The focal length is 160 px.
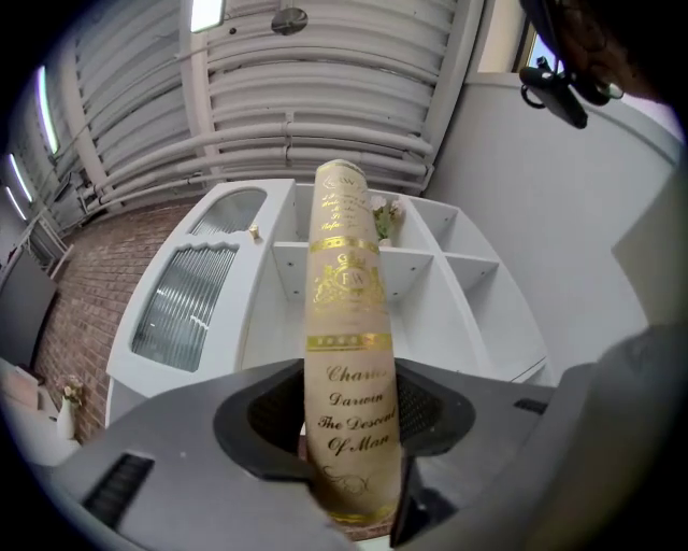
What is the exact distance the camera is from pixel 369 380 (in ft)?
0.244

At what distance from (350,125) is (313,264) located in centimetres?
155.6

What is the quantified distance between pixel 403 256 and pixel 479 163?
104.1 cm

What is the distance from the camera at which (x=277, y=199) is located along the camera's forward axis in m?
0.414

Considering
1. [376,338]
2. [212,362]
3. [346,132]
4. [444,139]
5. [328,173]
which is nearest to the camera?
[376,338]

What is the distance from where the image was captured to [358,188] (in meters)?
0.122

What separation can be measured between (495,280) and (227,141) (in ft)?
6.336

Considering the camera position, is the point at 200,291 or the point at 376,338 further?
the point at 200,291

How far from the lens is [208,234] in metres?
0.317

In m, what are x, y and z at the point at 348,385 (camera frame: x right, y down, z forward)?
(0.002, 0.055, 0.072)

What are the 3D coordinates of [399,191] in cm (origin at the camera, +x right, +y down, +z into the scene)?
(46.7, -72.3, 125.7)

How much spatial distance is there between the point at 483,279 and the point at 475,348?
0.366 metres

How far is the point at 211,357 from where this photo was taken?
0.170 meters

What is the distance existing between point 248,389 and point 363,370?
55 mm

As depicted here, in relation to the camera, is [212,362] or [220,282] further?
[220,282]

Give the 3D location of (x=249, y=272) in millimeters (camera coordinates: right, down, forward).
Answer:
(-166, -5, 261)

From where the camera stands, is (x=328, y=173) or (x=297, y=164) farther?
(x=297, y=164)

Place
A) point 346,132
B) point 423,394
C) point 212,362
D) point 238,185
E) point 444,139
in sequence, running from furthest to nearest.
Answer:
point 444,139 > point 346,132 > point 238,185 > point 212,362 > point 423,394

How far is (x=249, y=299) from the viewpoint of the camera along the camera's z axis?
23.3 centimetres

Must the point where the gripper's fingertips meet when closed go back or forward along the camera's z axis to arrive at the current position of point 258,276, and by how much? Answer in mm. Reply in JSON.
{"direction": "forward", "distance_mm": 156}

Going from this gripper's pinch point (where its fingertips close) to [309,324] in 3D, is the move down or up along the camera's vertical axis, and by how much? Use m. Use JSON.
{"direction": "up", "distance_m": 0.025}

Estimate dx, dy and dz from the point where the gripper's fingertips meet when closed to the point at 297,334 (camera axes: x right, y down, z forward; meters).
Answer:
(-0.148, 0.120, 0.343)

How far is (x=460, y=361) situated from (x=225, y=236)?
573 millimetres

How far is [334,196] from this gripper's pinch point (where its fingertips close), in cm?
11.4

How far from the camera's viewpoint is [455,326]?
0.300m

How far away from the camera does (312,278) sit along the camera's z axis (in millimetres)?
100

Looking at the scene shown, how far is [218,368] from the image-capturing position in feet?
0.541
